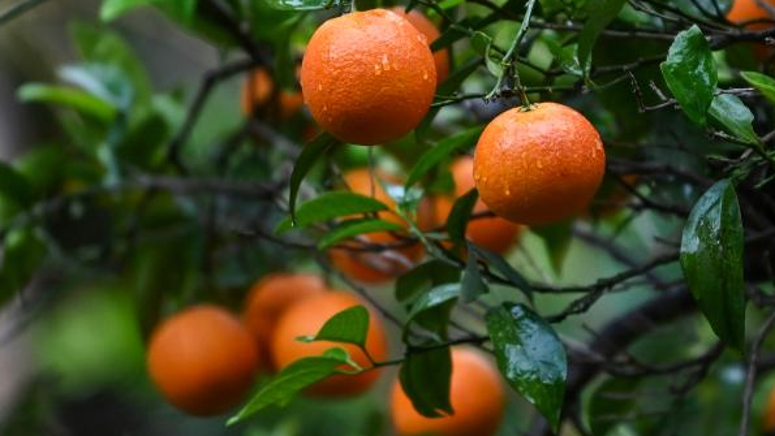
(1) Looking at this photo, what's the depth of the surface at (328, 59) (millimetres)?
Solution: 809
(2) Between the green leaf at (717, 260) and the surface at (130, 257), what's closest to the camera?
Solution: green leaf at (717, 260)
(3) Is it the case that the surface at (668, 4) is closer to the camera than the surface at (169, 372)? (yes/no)
Solution: yes
